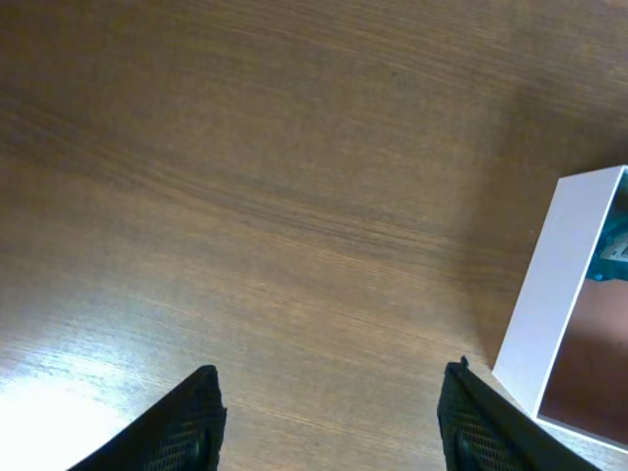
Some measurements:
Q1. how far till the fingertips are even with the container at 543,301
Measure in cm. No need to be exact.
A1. Approx. 21cm.

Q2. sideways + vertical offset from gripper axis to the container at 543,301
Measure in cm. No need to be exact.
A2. Right by 17cm and down by 12cm.

